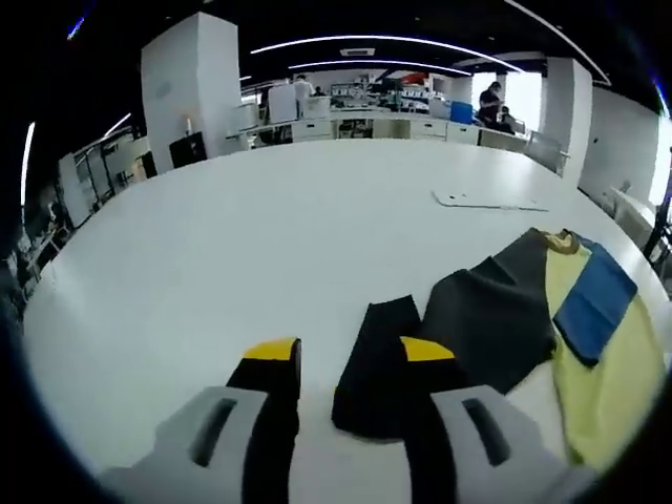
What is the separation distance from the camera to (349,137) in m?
4.375

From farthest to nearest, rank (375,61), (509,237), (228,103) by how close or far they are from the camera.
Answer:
(375,61) → (228,103) → (509,237)

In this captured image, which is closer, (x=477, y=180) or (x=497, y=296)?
(x=497, y=296)

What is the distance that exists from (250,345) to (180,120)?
268.8 centimetres

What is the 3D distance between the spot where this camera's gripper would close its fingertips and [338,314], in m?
0.068

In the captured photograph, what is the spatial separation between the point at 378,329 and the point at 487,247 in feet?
0.632

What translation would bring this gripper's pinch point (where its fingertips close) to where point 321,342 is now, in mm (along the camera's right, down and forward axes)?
(-17, 28, 45)

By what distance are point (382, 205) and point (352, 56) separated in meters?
6.916

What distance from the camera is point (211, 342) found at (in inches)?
6.46

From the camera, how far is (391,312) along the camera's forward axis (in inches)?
7.25

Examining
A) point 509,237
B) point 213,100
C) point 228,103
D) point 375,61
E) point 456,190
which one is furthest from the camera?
point 375,61

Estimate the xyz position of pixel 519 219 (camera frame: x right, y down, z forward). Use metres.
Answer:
(0.310, -0.049, 0.307)

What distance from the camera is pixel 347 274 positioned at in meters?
0.231

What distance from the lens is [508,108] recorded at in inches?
140.55

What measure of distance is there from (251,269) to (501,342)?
0.269 m

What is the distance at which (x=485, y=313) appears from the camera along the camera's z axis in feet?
0.536

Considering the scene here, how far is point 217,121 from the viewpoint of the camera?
1.895 m

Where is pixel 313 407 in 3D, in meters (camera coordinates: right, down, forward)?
(-0.023, 0.113, 0.125)

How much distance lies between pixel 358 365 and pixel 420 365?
0.286 ft

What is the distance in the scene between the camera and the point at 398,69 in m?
4.950

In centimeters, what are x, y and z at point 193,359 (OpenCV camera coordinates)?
(-14.0, 10.3, 14.8)

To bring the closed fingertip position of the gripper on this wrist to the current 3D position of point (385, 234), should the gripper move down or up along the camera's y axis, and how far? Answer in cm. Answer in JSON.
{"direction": "up", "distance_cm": 6.7}

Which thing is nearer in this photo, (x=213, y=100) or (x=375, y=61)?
(x=213, y=100)

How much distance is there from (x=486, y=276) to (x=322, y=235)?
208mm

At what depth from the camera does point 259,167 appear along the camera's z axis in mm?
594

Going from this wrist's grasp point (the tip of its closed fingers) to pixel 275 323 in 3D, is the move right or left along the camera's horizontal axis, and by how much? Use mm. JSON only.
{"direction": "left", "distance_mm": 61}

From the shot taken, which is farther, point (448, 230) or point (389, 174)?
point (389, 174)
